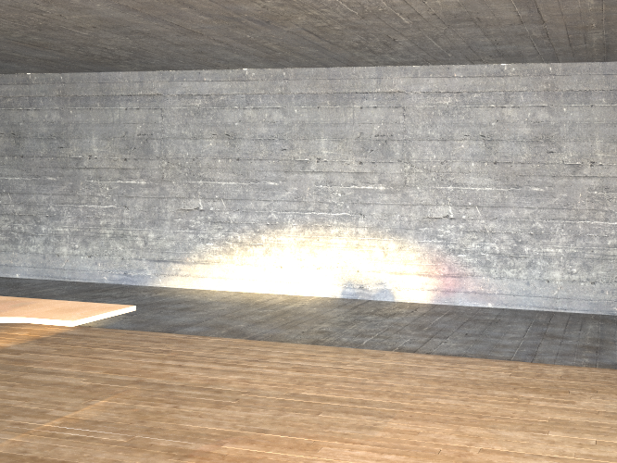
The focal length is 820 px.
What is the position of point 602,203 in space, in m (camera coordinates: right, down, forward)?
(3.01, -0.28, 8.19)

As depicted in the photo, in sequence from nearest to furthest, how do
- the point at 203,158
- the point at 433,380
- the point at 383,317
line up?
the point at 433,380 < the point at 383,317 < the point at 203,158

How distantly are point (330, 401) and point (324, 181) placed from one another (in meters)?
4.87

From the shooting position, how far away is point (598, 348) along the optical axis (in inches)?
256

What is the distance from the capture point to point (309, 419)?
426 cm

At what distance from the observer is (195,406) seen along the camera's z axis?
14.8 ft

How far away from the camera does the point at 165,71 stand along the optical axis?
389 inches

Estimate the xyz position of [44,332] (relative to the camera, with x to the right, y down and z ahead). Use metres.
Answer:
(-2.04, 0.78, 6.59)

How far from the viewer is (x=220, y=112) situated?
966cm

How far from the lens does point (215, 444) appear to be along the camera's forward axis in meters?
3.87

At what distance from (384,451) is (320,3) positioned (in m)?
3.38

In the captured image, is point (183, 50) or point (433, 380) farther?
point (183, 50)

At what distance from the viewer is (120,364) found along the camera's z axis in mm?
5510

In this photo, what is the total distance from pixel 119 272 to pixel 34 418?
6.03 metres

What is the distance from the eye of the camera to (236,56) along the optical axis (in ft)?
27.9

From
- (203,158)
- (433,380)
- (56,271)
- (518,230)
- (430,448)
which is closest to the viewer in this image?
(430,448)

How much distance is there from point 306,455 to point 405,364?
6.37 ft

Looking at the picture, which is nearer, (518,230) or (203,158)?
(518,230)

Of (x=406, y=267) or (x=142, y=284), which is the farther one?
(x=142, y=284)

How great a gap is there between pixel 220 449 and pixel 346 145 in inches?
226

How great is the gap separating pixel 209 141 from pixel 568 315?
4522 millimetres

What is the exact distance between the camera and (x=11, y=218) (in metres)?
10.8

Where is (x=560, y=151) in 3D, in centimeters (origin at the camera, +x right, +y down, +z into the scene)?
(262, -83, 831)
